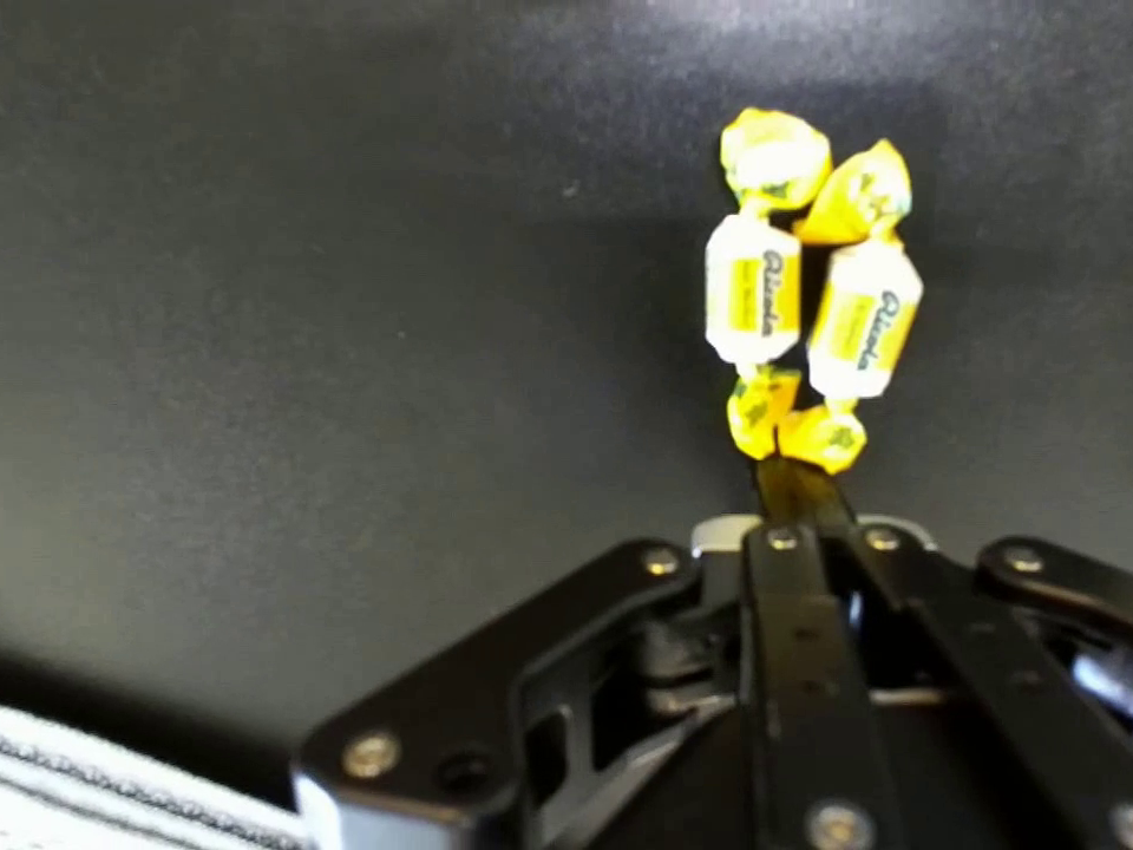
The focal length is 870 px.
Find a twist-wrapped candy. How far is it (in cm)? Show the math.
Location: (775, 151)
Edges: (736, 443), (781, 114)
Apparent size = sqrt((781 - 736)^2 + (443 - 114)^2) = 332 px
Physical size: about 5.9 cm
Depth = focal length * physical size / apparent size = 870 * 5.9 / 332 = 15.5 cm
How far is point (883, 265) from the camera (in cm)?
14.6
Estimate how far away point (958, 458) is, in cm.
17.2
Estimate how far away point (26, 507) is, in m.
0.177
